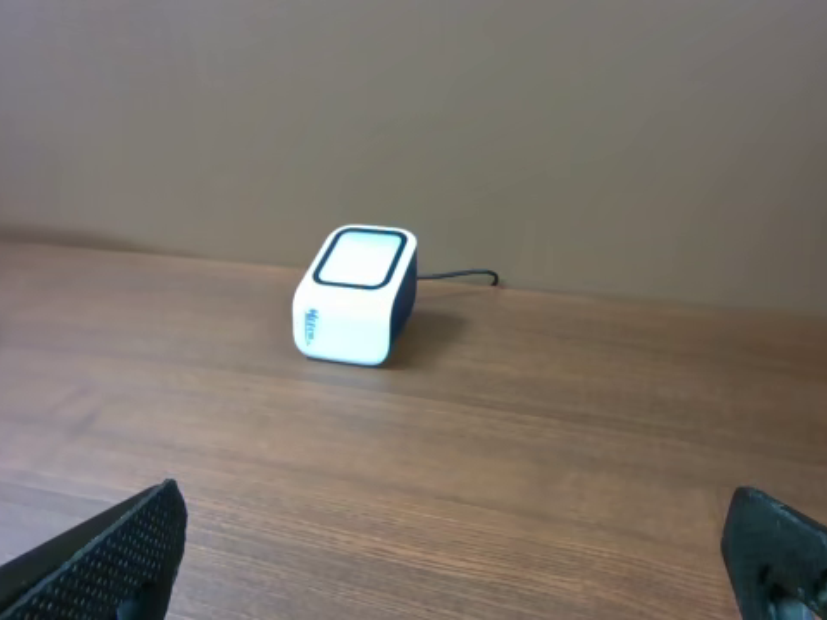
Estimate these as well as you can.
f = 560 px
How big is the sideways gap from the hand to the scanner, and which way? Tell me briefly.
My estimate is 3.4 inches left.
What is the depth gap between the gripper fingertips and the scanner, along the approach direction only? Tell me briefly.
Around 14.2 inches forward.
